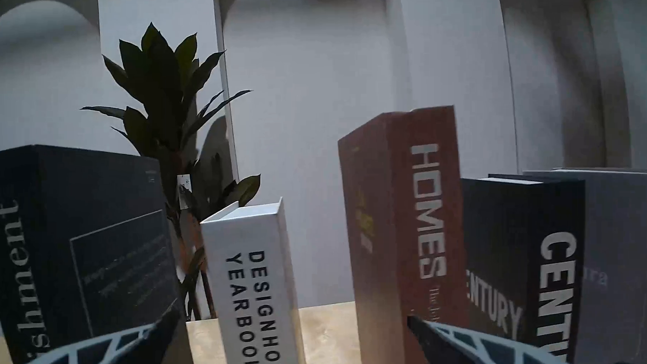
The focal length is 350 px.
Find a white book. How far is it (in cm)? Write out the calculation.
Pixel: (273, 347)
Opposite edges: (226, 362), (303, 351)
Apparent size = √((303 − 226)² + (362 − 351)²) = 78 px
Actual size ≈ 5.0 cm
Distance from the camera = focal length × actual size ÷ apparent size = 350 × 5.0 ÷ 78 = 22.4 cm
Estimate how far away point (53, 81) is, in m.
1.476
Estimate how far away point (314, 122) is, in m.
1.617
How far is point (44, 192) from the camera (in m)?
0.142
